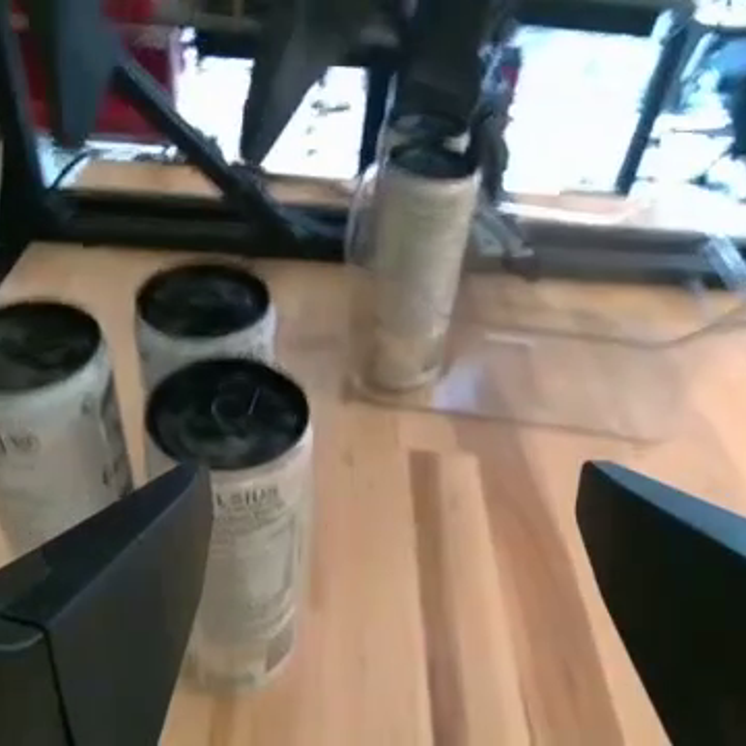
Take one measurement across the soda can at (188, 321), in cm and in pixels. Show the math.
True span ≈ 5.3 cm
Opposite edges: (137, 333), (271, 303)
Span in the image = √((271 - 137)² + (333 - 303)²) = 137 px
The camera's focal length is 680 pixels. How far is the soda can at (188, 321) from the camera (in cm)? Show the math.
Depth = focal length × true span / span in the image = 680 × 5.3 / 137 = 26.3 cm
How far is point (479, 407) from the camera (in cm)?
46.6
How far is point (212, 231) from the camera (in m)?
0.598
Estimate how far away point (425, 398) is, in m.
0.470
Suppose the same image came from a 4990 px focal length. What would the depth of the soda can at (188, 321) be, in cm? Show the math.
Depth = focal length × true span / span in the image = 4990 × 5.3 / 137 = 193.0 cm
